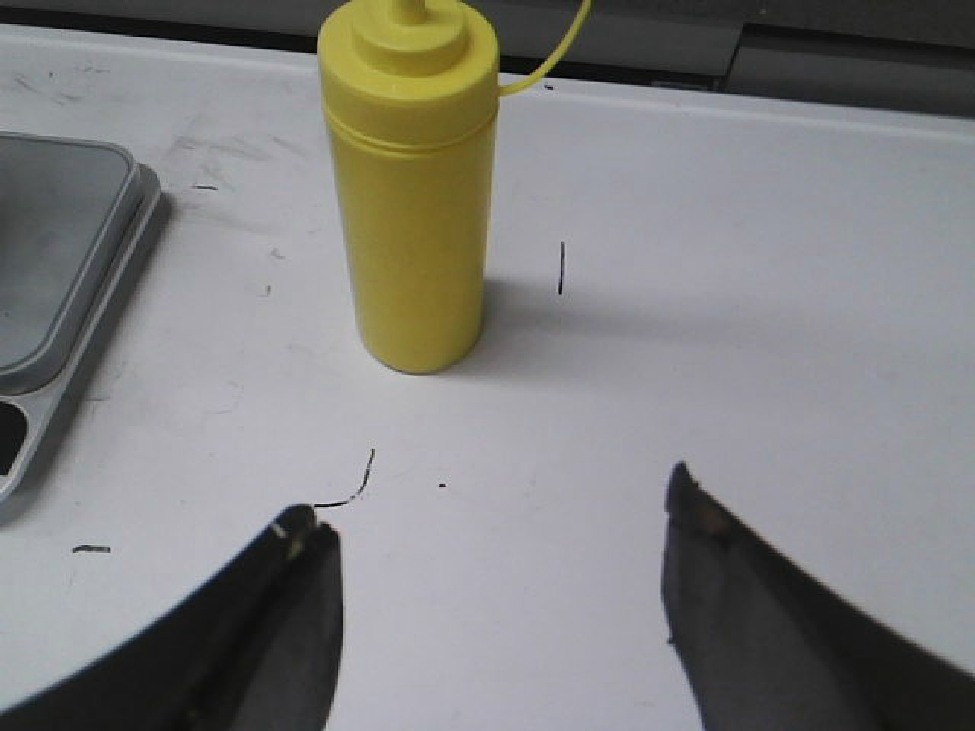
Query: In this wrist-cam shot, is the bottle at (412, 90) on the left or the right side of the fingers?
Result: Hmm, left.
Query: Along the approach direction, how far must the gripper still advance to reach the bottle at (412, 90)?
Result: 6.0 inches from the fingertips.
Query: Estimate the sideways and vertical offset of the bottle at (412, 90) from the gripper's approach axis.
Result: It's 1.0 inches left and 2.5 inches up.
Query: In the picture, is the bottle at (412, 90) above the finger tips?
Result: Yes.
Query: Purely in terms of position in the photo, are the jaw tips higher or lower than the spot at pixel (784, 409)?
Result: The jaw tips are lower in the photo.
